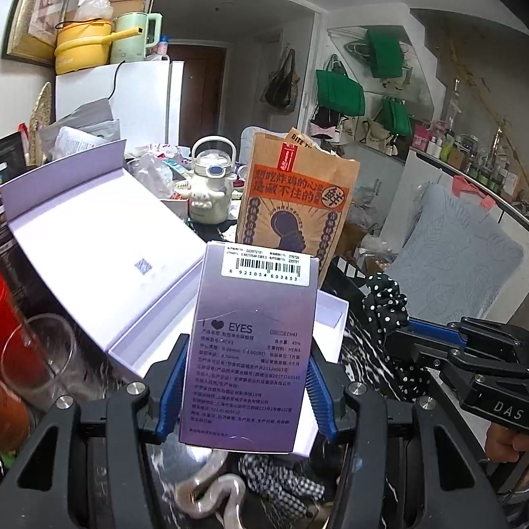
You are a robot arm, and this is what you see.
(1) Which direction of camera yaw, right or left, would bring the black polka-dot hair clip closer to the middle of the image?
A: right
B: left
Solution: A: right
(2) If the image were flipped only top to bottom, which side of the black polka-dot hair clip would the cream cartoon kettle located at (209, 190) be on, left or right?
A: right
B: left
Solution: B: left
(3) If the photo is cropped starting at the upper edge, would the black polka-dot hair clip be removed before the cream cartoon kettle?
A: yes
B: no
Solution: B: no
(4) If the cream cartoon kettle were moved to exactly where the black polka-dot hair clip is, would it look bigger in the photo?
A: yes
B: no
Solution: A: yes
